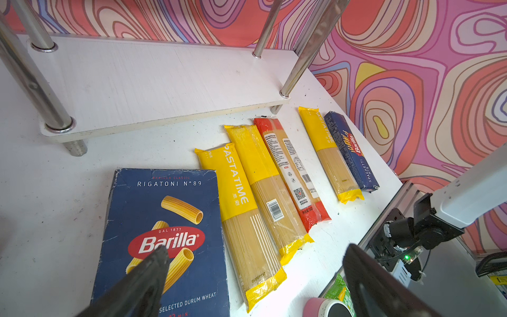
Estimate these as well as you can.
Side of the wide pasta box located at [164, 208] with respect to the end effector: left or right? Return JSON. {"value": "left"}
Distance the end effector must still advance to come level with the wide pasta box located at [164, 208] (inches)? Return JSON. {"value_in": 5.1}
